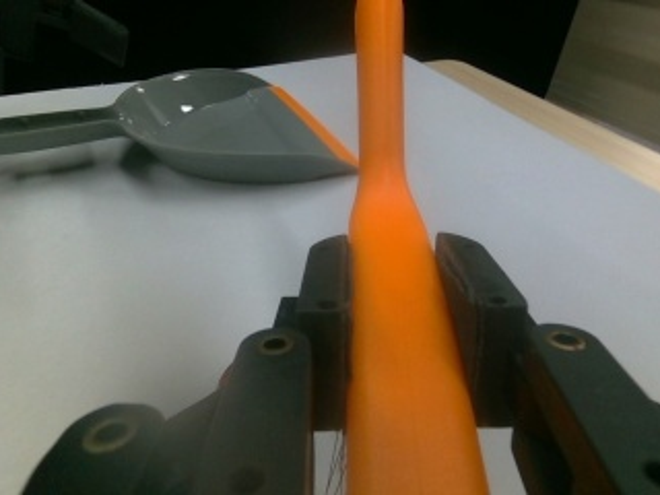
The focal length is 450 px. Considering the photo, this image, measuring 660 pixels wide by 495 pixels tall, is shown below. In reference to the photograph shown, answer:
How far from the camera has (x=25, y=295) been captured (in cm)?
22.6

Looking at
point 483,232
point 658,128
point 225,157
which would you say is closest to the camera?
point 483,232

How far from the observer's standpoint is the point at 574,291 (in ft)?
0.721

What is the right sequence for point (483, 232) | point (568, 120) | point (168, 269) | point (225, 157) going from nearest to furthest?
1. point (168, 269)
2. point (483, 232)
3. point (225, 157)
4. point (568, 120)

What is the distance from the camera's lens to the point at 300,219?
0.894 ft

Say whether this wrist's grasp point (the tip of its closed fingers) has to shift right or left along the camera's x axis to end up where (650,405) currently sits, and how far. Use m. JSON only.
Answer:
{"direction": "right", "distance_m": 0.025}

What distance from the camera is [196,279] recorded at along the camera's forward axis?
232 mm

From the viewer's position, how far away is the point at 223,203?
288 mm

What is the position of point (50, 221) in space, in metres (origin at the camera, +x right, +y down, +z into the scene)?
(-0.166, -0.015, 0.274)

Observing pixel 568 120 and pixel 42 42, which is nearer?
pixel 42 42

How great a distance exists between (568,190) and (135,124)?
0.994 feet

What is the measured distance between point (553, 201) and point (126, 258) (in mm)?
260

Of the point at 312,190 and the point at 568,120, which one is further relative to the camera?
the point at 568,120

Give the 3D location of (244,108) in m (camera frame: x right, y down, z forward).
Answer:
(-0.075, -0.124, 0.401)

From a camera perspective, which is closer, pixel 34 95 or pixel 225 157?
pixel 225 157

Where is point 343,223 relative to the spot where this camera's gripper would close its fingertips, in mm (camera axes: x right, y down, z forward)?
(-6, -21, 157)

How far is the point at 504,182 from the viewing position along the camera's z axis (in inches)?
11.95

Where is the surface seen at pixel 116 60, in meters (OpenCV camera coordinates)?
(-0.144, -0.127, 0.309)

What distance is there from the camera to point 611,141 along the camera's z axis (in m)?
0.394

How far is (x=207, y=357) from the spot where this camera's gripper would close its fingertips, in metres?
0.113

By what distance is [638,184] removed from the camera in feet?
0.979

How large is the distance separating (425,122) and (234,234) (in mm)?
209

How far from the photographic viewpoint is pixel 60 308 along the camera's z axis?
21.9cm

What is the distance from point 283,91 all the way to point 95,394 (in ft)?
1.045

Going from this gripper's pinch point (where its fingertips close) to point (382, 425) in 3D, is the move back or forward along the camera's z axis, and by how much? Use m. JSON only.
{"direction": "back", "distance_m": 0.041}

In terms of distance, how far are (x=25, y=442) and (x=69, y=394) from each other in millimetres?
20

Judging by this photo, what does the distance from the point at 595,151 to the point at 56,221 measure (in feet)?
1.344
